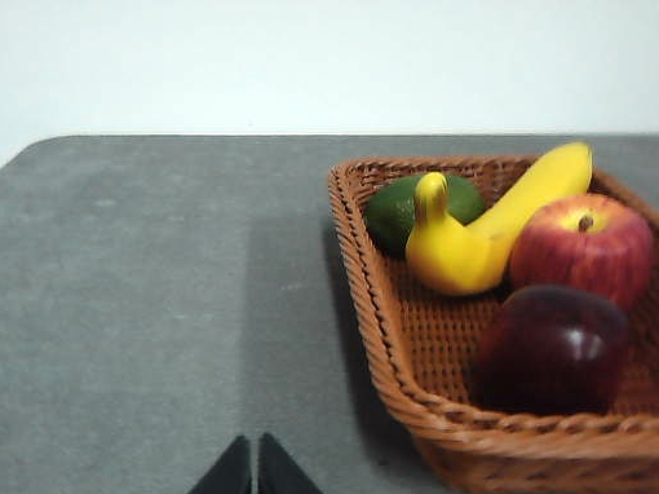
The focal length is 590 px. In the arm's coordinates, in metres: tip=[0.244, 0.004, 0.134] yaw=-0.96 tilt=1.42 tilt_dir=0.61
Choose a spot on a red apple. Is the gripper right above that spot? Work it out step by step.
Red apple: at (582, 246)
Going straight down, the gripper lands: below the image
Gap right in the image ≈ 0.167 m
Gap up in the image ≈ 0.186 m
Image right, in the arm's axes = (cos(yaw), sin(yaw)) = (cos(-0.96), sin(-0.96)) = (0.574, -0.819)
Image up, in the arm's axes = (-sin(yaw), cos(yaw)) = (0.819, 0.574)
Move = gap right × image right + gap up × image up = 0.167 × (0.574, -0.819) + 0.186 × (0.819, 0.574) = (0.248, -0.030) m
Target = tip + move = (0.244, 0.004) + (0.248, -0.030) = (0.492, -0.026) m
Distance to move = √(0.248² + (-0.030)²) = 0.250 m
Lined up (within 0.02 m)? 0.250 ≥ 0.02, so no
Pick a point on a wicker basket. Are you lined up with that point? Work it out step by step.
Wicker basket: at (375, 325)
Going straight down, the gripper lands: below the image
Gap right in the image ≈ 0.053 m
Gap up in the image ≈ 0.129 m
Image right, in the arm's axes = (cos(yaw), sin(yaw)) = (cos(-0.96), sin(-0.96)) = (0.574, -0.819)
Image up, in the arm's axes = (-sin(yaw), cos(yaw)) = (0.819, 0.574)
Move = gap right × image right + gap up × image up = 0.053 × (0.574, -0.819) + 0.129 × (0.819, 0.574) = (0.136, 0.031) m
Target = tip + move = (0.244, 0.004) + (0.136, 0.031) = (0.380, 0.035) m
Distance to move = √(0.136² + 0.031²) = 0.139 m
Lined up (within 0.02 m)? 0.139 ≥ 0.02, so no
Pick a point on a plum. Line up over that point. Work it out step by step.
Plum: at (549, 349)
Going straight down, the gripper lands: below the image
Gap right in the image ≈ 0.124 m
Gap up in the image ≈ 0.117 m
Image right, in the arm's axes = (cos(yaw), sin(yaw)) = (cos(-0.96), sin(-0.96)) = (0.574, -0.819)
Image up, in the arm's axes = (-sin(yaw), cos(yaw)) = (0.819, 0.574)
Move = gap right × image right + gap up × image up = 0.124 × (0.574, -0.819) + 0.117 × (0.819, 0.574) = (0.167, -0.034) m
Target = tip + move = (0.244, 0.004) + (0.167, -0.034) = (0.411, -0.030) m
Distance to move = √(0.167² + (-0.034)²) = 0.170 m
Already lined up (within 0.02 m)? 0.170 ≥ 0.02, so no
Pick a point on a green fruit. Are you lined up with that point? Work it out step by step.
Green fruit: at (401, 206)
Going straight down, the gripper lands: below the image
Gap right in the image ≈ 0.097 m
Gap up in the image ≈ 0.284 m
Image right, in the arm's axes = (cos(yaw), sin(yaw)) = (cos(-0.96), sin(-0.96)) = (0.574, -0.819)
Image up, in the arm's axes = (-sin(yaw), cos(yaw)) = (0.819, 0.574)
Move = gap right × image right + gap up × image up = 0.097 × (0.574, -0.819) + 0.284 × (0.819, 0.574) = (0.288, 0.084) m
Target = tip + move = (0.244, 0.004) + (0.288, 0.084) = (0.532, 0.088) m
Distance to move = √(0.288² + 0.084²) = 0.300 m
Lined up (within 0.02 m)? 0.300 ≥ 0.02, so no
